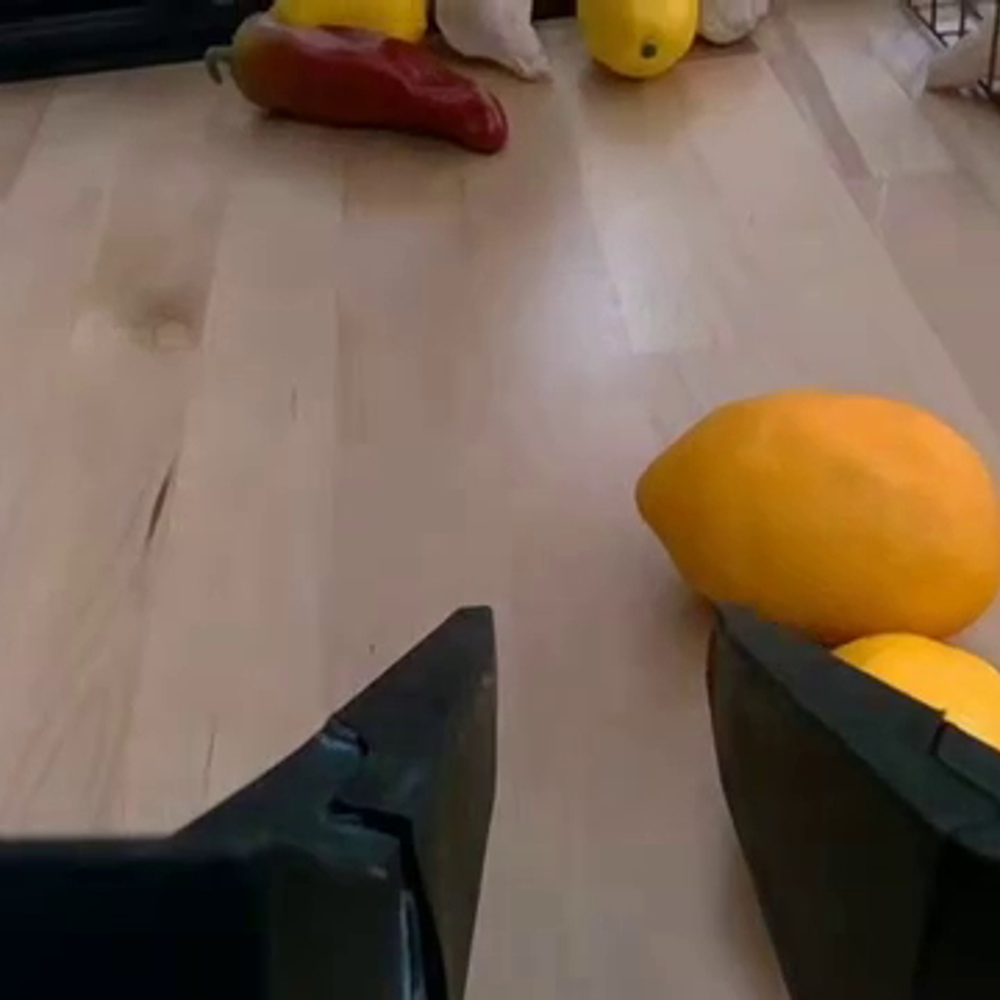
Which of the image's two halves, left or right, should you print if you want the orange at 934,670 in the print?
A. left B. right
B
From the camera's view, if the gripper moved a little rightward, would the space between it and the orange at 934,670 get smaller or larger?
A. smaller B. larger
A
